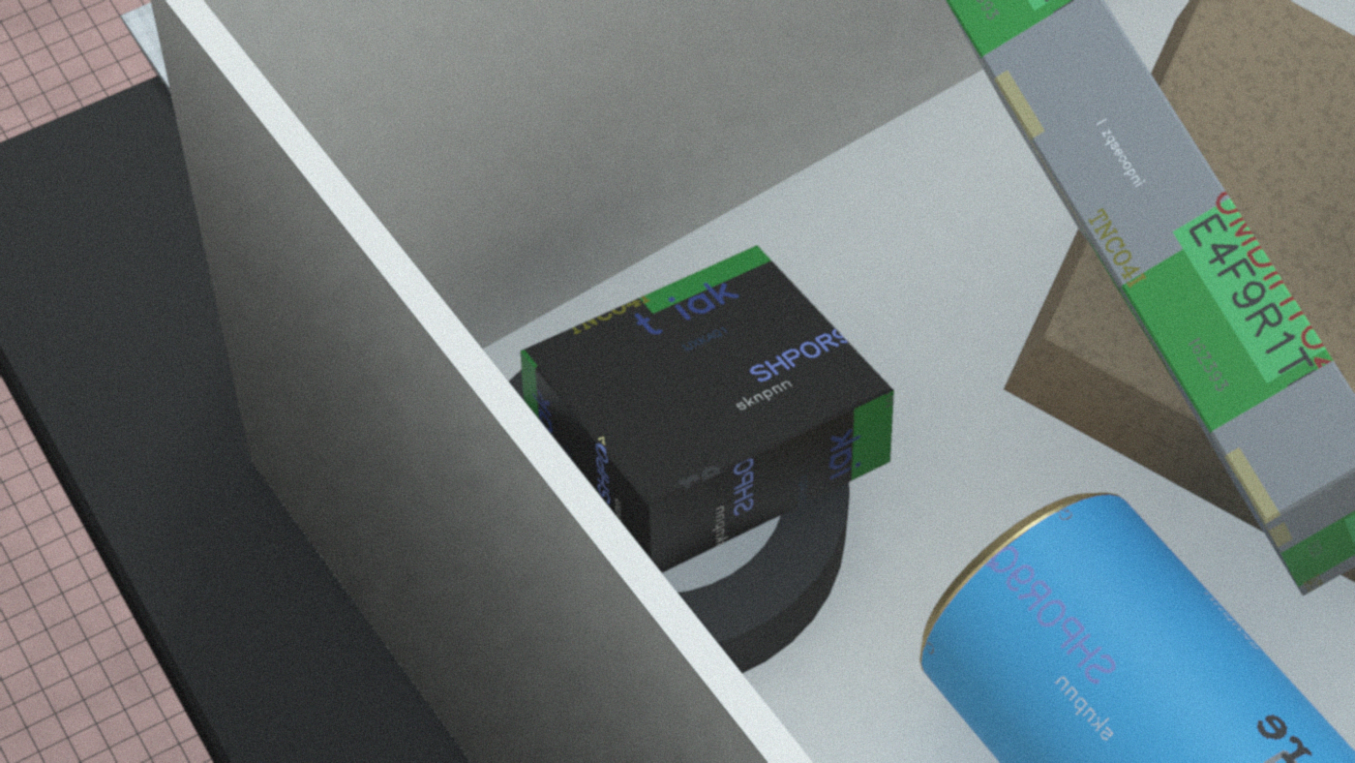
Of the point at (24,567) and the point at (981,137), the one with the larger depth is the point at (24,567).
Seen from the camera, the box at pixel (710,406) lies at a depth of 836mm.
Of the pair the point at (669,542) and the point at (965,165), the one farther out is the point at (965,165).
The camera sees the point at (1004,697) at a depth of 797mm.
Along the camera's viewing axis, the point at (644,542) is 827mm out.
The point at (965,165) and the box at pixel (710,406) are 173mm apart.
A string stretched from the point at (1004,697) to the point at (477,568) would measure 156mm.
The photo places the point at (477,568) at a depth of 732mm.
